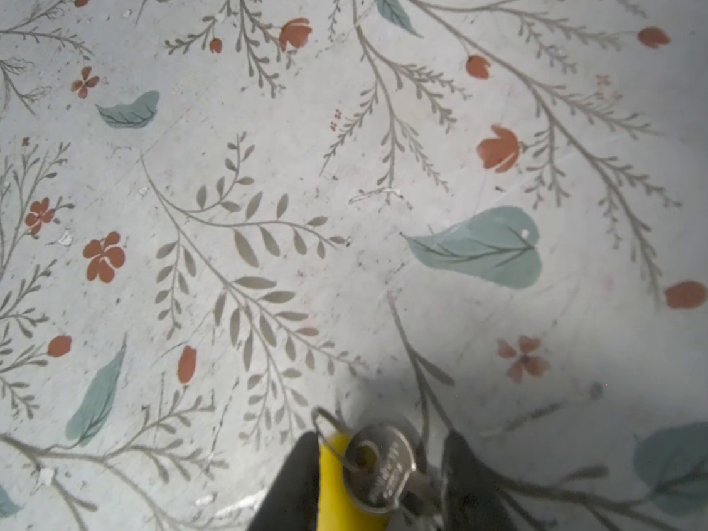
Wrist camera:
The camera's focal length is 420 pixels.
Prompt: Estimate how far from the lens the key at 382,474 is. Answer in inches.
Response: 4.1 in.

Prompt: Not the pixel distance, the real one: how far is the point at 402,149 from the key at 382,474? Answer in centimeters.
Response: 7.8 cm.

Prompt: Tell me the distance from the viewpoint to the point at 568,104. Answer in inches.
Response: 4.1 in.

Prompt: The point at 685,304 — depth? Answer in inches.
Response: 3.6 in.

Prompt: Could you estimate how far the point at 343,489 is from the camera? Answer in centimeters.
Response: 10.5 cm.

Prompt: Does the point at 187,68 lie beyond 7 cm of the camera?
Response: Yes.

